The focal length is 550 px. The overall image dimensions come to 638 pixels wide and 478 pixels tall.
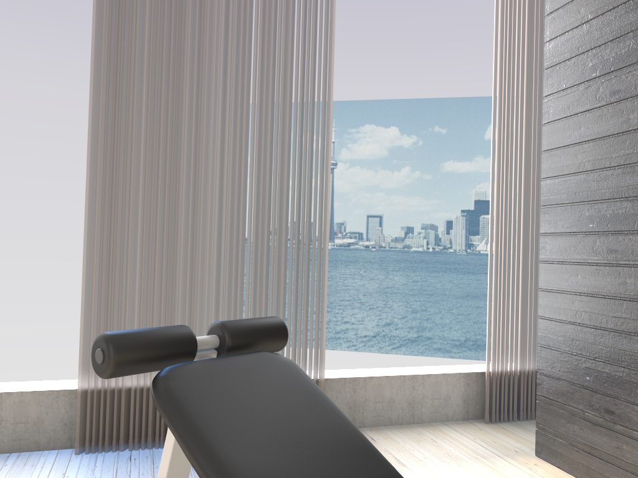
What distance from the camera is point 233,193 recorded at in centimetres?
261

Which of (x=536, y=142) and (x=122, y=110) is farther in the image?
(x=536, y=142)

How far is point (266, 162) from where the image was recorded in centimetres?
263

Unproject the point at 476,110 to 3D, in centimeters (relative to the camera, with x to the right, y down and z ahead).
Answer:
(881, -721, 3094)

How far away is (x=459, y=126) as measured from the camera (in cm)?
3111

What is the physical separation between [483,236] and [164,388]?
31183mm

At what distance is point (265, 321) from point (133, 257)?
1415mm

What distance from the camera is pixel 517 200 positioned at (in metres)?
3.10

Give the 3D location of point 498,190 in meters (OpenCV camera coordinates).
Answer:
(0.98, -0.26, 3.01)

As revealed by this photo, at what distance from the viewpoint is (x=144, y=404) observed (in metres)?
2.44

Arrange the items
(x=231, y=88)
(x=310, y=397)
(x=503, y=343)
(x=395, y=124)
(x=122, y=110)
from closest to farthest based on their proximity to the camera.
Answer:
(x=310, y=397) → (x=122, y=110) → (x=231, y=88) → (x=503, y=343) → (x=395, y=124)

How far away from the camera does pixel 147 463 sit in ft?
7.50

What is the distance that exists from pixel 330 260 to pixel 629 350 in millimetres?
30467

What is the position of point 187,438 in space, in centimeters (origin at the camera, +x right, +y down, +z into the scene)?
(-21, 31, 87)

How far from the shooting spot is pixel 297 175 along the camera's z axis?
8.76 ft

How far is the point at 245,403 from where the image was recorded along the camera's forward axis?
99cm

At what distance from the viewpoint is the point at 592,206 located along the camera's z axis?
2245 mm

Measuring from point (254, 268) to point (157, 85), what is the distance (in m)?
0.94

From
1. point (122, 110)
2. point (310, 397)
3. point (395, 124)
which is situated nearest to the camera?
point (310, 397)

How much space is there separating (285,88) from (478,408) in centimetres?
200

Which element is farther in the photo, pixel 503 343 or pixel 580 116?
pixel 503 343

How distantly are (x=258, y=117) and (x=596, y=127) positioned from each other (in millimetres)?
1465

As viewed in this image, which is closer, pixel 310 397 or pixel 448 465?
pixel 310 397
